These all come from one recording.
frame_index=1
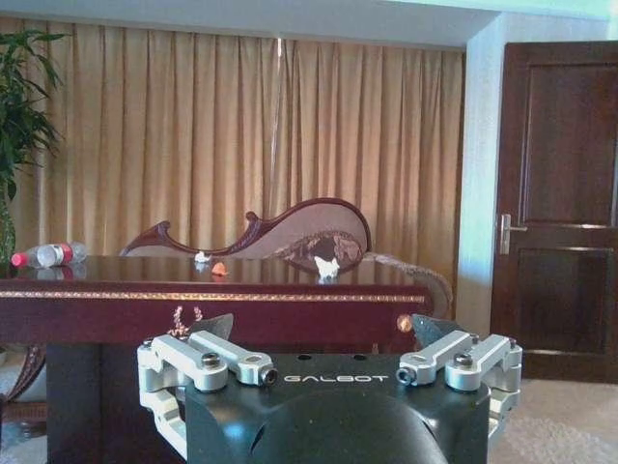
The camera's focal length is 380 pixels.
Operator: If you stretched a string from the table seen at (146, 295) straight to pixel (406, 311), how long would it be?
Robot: 2.1 ft
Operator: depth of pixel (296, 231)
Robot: 8.1 ft
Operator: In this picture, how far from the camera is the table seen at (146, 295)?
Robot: 2.9 ft
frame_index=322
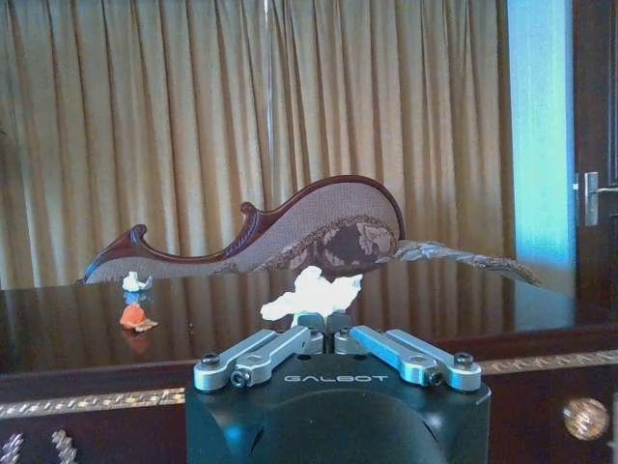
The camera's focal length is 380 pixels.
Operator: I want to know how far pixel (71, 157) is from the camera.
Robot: 7.8 ft
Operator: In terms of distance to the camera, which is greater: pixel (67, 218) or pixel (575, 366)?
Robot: Pixel (67, 218)
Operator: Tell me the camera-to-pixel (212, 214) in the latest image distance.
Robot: 8.1 ft
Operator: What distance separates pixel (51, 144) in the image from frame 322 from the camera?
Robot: 7.7 ft
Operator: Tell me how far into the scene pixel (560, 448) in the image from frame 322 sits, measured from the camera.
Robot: 1.3 ft
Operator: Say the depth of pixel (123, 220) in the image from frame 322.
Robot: 8.0 ft
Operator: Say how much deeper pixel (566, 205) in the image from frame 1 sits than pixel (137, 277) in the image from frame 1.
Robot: 4.2 ft
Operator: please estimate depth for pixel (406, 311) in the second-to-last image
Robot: 3.1 ft
